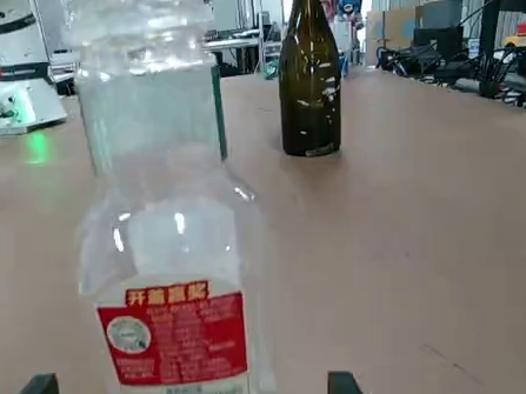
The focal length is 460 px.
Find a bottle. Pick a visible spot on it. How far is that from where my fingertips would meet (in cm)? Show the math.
Where the fingertips would meet: at (197, 374), depth: about 15.6 cm
Bottle: at (308, 68), depth: about 60.5 cm
Forward = object depth - fingertip depth = 60.5 - 15.6 = 44.9 cm
Right of the fingertips: about 12.3 cm
Down from the fingertips: about -24.9 cm
Distance = sqrt(forward^2 + right^2 + down^2) = sqrt(44.9^2 + 12.3^2 + (-24.9)^2) = 52.8 cm
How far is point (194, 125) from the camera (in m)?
0.123
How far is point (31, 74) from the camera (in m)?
1.072
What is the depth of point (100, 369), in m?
0.276
